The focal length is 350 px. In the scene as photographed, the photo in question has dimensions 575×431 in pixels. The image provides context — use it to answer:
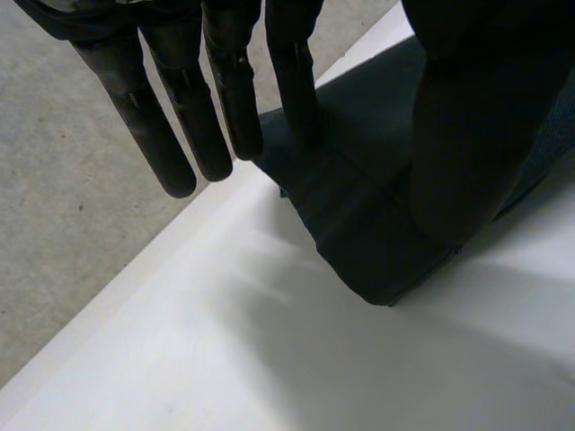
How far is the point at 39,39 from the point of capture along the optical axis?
0.447 m

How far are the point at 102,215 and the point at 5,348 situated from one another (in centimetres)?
20.3

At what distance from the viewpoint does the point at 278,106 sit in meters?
0.616

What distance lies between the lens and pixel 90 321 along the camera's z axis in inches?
16.39

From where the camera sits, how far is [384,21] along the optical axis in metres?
0.674

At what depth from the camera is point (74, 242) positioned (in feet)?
1.568

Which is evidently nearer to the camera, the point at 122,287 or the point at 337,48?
the point at 122,287

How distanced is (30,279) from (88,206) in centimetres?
11.7

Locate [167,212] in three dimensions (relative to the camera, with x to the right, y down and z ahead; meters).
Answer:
(-0.183, -0.009, 0.535)

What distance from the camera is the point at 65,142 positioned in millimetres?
466

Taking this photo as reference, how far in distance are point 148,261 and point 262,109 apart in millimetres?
318

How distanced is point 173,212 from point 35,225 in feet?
0.580

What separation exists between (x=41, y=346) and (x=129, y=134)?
0.311 meters

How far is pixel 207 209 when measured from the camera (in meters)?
0.455

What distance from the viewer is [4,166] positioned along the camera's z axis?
43.6 centimetres

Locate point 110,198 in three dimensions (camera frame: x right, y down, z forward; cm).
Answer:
(-25.2, -2.8, 49.6)

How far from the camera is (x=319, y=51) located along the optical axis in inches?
25.69

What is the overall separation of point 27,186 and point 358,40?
616 mm

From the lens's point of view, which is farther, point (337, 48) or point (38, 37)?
point (337, 48)

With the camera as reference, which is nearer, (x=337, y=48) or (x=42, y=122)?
(x=42, y=122)

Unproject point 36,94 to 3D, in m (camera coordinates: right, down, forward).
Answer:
(-0.323, -0.159, 0.448)
